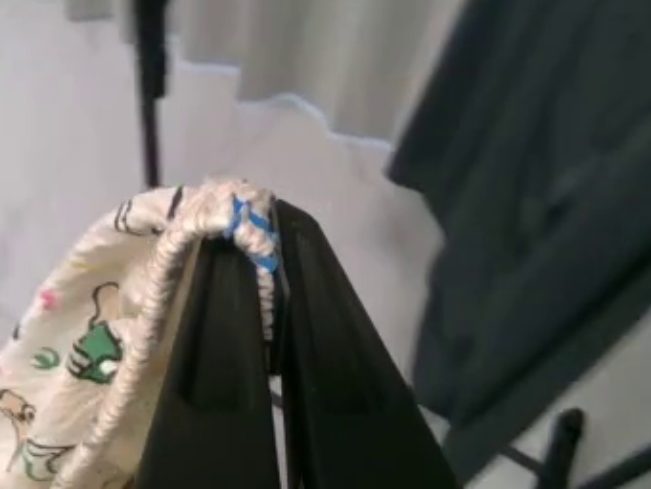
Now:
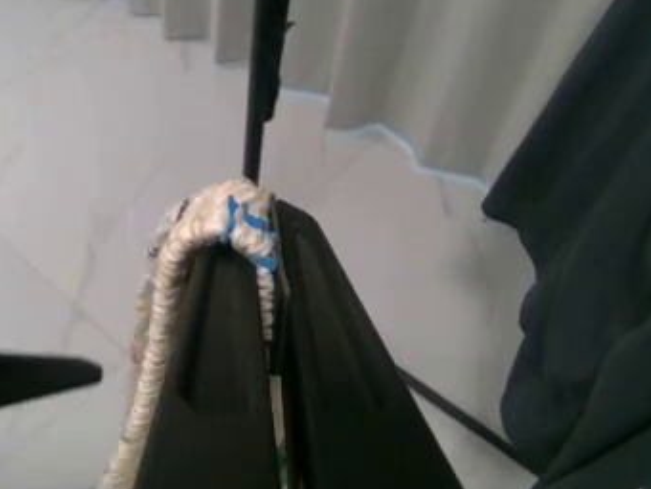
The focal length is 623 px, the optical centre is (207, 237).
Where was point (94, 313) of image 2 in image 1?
[10, 307]
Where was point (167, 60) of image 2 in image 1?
[72, 41]
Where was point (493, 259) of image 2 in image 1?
[404, 222]
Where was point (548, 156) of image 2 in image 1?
[434, 115]
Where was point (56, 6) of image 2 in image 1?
out of view
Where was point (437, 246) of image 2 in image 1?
[351, 211]
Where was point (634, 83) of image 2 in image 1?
[502, 38]
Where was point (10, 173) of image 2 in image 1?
out of view
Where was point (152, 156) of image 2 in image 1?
[62, 141]
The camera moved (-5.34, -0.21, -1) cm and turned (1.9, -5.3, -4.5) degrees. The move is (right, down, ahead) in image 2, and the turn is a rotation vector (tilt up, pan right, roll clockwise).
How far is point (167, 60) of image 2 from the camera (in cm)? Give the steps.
Same point in image 1: (72, 41)
Lens distortion: small
Corrected for the turn = (72, 41) rotated by (-1.9, 5.3, 4.5) degrees = (147, 59)
Parallax in x = 147 − 167 = -20 px
Pixels from centre = 147 − 207 = -60 px
Depth = (focal length × move right − pixels from centre × move ahead) / parallax = (623 × (-5.34) − (-60) × (-1)) / (-20) = (-3326.82 − 60) / (-20) = -3386.82 / (-20) = 169.3 cm
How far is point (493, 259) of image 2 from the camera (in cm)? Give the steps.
Same point in image 1: (404, 222)
Lens distortion: small
Corrected for the turn = (404, 222) rotated by (-1.9, 5.3, 4.5) degrees = (469, 261)
Parallax in x = 469 − 493 = -24 px
Pixels from centre = 469 − 207 = 262 px
Depth = (focal length × move right − pixels from centre × move ahead) / parallax = (623 × (-5.34) − 262 × (-1)) / (-24) = (-3326.82 − (-262)) / (-24) = -3064.82 / (-24) = 127.7 cm
